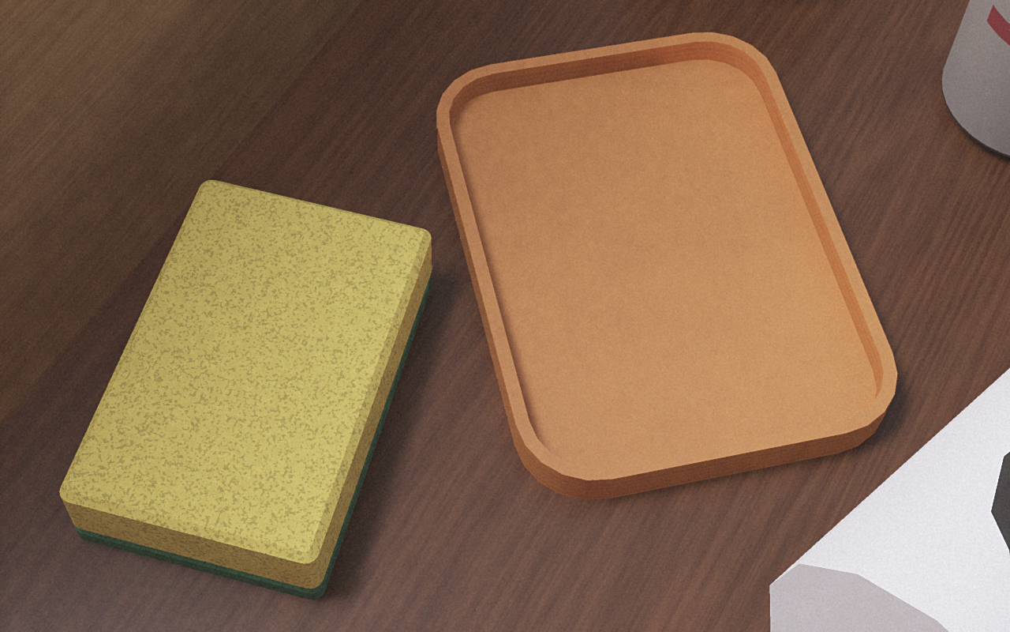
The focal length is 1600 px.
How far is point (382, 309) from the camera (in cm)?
41.6
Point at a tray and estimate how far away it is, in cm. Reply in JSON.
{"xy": [658, 266], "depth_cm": 45.2}
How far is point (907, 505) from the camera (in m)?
0.217
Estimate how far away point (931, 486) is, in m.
0.218
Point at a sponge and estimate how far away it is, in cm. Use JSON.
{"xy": [253, 389], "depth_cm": 40.2}
